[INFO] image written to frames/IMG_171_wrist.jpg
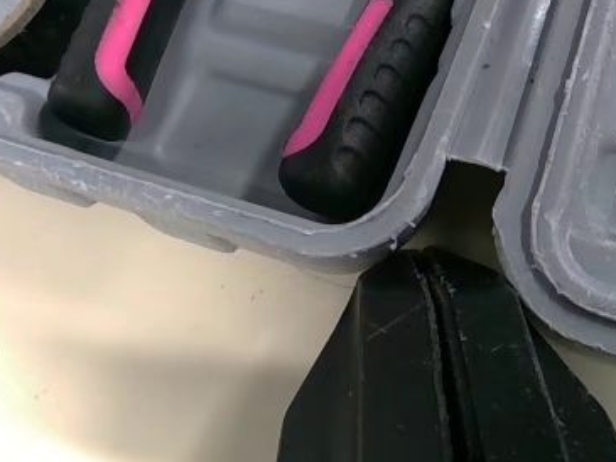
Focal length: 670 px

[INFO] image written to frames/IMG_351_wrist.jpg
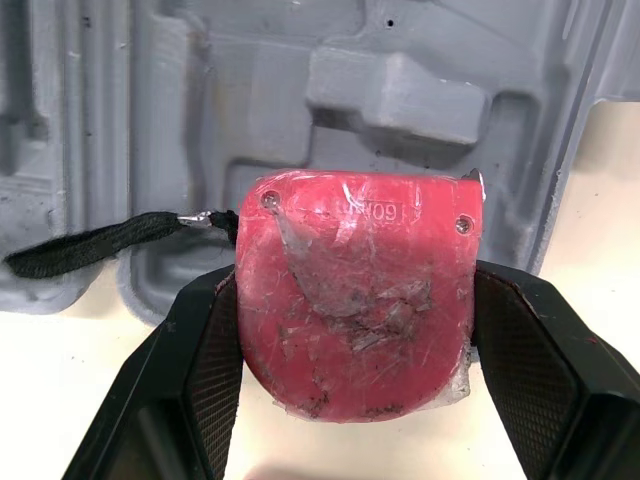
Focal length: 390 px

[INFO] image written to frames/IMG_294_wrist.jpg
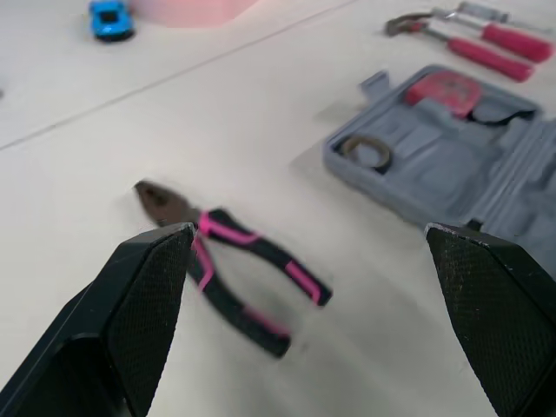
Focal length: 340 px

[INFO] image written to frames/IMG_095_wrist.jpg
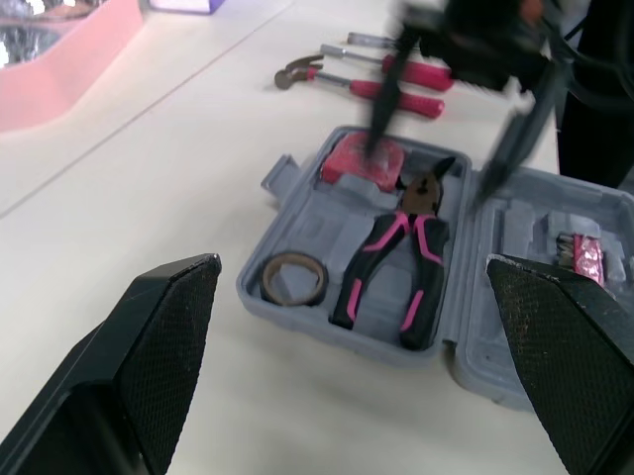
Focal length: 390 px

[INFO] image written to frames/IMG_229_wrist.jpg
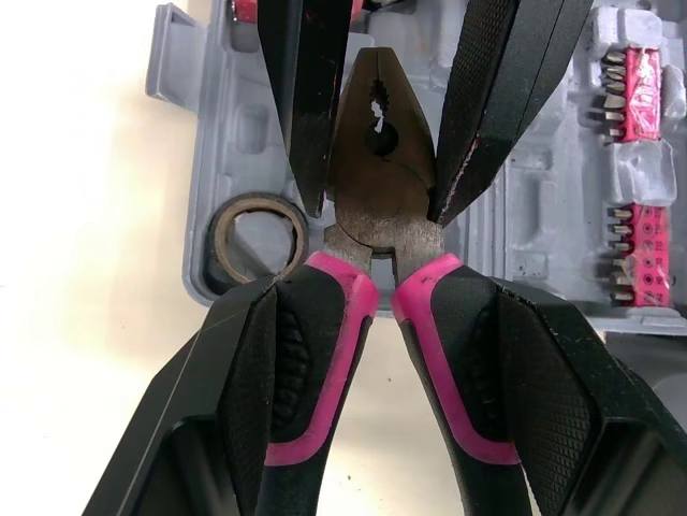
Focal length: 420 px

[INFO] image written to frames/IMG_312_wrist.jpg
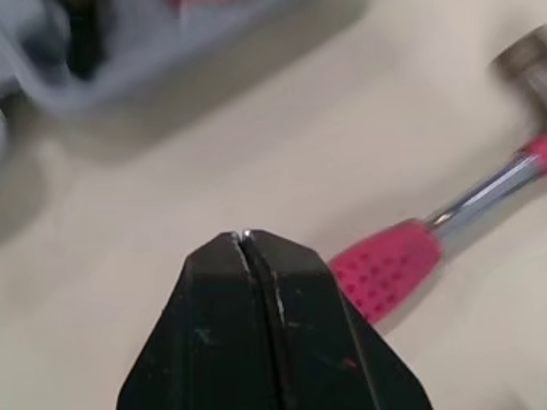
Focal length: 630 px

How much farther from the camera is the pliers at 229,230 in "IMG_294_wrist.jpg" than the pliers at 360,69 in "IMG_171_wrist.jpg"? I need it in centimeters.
13.0 cm
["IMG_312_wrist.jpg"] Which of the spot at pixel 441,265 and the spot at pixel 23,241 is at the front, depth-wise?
the spot at pixel 23,241
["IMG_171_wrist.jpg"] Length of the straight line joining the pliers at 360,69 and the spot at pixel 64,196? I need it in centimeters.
about 5.1 cm
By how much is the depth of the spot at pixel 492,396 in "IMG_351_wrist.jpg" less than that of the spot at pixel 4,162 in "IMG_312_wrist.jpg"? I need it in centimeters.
8.8 cm
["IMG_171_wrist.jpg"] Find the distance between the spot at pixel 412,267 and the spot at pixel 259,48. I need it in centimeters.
about 4.7 cm
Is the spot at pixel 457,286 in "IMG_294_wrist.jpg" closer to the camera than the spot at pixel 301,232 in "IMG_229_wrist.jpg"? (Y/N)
Y
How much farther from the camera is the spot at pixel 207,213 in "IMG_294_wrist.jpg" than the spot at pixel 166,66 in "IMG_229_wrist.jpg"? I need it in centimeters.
5.7 cm
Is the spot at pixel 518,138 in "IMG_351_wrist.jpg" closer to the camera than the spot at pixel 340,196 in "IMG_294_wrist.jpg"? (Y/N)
Y
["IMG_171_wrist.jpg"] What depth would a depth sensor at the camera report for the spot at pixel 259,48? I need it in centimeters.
about 10.7 cm
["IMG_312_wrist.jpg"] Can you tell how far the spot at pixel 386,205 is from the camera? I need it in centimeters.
about 20.2 cm
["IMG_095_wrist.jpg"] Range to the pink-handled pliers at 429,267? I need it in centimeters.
about 24.4 cm
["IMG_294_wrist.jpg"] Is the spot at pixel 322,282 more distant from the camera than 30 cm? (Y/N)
N
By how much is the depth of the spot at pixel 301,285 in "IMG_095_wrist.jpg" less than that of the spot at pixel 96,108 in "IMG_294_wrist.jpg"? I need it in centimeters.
7.9 cm
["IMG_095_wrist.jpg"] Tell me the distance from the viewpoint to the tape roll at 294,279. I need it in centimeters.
about 24.7 cm
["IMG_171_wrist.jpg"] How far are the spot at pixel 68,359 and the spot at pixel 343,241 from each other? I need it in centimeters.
about 5.2 cm
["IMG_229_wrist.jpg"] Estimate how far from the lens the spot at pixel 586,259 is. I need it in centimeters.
about 20.3 cm
